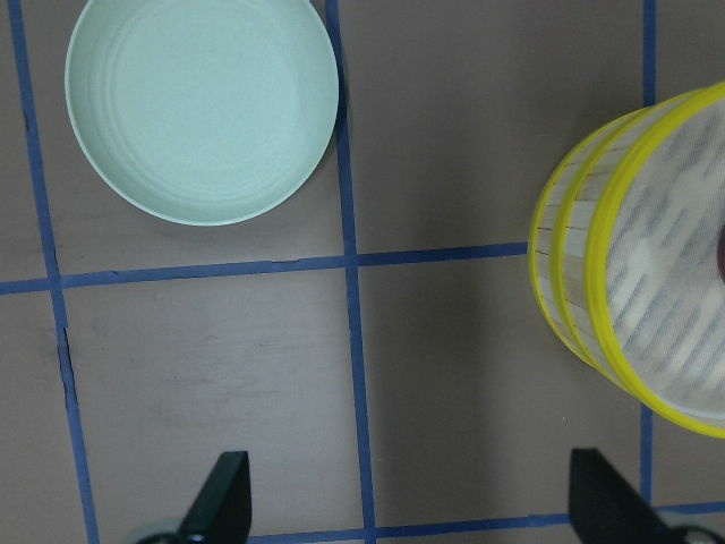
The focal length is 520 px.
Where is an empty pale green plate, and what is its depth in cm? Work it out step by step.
Position in the image: (205, 108)
Opposite edges: (68, 113), (337, 113)
Size in the image = 337 - 68 = 269 px
Actual size ≈ 19.8 cm
Depth = focal length · actual size / size in the image = 520 · 19.8 / 269 = 38.3 cm
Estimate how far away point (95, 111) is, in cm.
39.9
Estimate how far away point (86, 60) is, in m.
0.39
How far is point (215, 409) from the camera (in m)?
0.44
